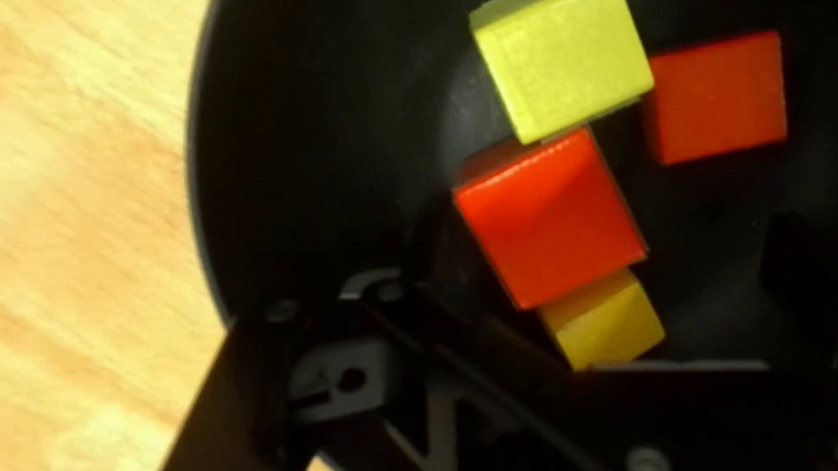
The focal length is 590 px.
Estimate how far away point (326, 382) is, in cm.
11.1
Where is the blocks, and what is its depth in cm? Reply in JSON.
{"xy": [551, 218], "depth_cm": 14.3}
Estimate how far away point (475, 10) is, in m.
0.152
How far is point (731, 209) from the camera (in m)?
0.174
